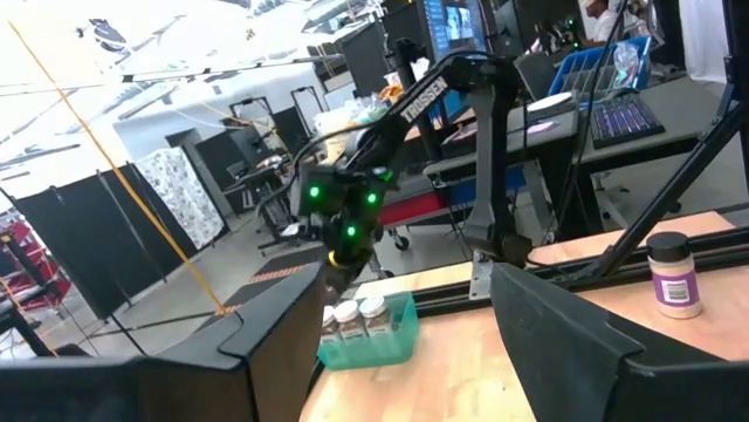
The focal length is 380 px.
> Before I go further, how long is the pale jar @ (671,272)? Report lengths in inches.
I'd guess 4.6 inches.
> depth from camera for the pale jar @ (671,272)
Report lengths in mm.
Maybe 487 millimeters.
